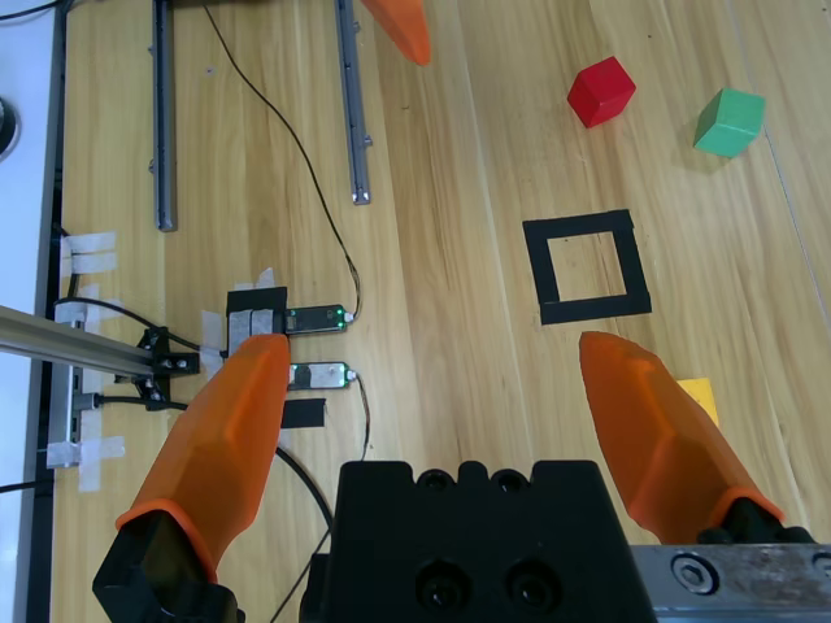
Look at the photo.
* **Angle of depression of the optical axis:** 76°
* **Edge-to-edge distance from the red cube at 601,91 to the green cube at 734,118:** 0.070m
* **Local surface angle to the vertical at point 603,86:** 89°
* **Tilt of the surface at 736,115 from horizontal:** 0°
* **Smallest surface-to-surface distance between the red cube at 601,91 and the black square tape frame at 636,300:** 0.085m
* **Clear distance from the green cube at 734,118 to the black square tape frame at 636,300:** 0.094m
